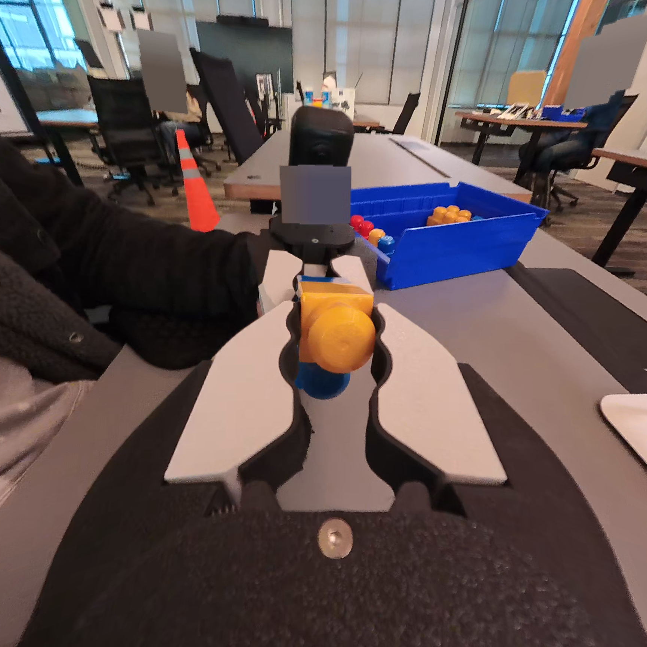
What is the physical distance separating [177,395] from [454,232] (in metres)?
0.437

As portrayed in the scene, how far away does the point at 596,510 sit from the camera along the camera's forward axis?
21.6 centimetres

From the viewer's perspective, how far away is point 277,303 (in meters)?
0.196

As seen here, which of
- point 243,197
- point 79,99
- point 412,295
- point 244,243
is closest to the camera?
point 244,243

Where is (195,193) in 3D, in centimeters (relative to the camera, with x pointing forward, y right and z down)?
(212.6, -87.7, -89.8)

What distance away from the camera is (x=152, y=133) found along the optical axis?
2.967 m

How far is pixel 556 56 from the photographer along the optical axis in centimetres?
481.3

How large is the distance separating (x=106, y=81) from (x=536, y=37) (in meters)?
6.402

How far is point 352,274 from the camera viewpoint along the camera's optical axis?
8.91 inches

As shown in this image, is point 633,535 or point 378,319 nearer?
point 378,319

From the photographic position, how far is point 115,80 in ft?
8.535

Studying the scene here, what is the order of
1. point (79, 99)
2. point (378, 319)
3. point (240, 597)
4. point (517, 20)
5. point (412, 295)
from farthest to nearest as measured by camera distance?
point (517, 20), point (79, 99), point (412, 295), point (378, 319), point (240, 597)

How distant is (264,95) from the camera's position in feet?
13.118

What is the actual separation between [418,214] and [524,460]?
2.093 ft

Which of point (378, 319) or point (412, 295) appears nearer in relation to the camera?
point (378, 319)

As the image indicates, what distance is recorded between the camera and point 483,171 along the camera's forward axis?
938mm

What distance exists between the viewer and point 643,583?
18.3 cm

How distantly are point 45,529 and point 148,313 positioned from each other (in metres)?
0.229

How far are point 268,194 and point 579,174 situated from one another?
6.011m

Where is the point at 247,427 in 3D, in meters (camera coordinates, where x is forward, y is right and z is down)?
(0.073, -0.018, 0.025)

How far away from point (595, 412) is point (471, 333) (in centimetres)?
14.6

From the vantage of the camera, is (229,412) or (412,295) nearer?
(229,412)

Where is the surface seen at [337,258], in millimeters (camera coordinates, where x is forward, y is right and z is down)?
(239, 12, -51)
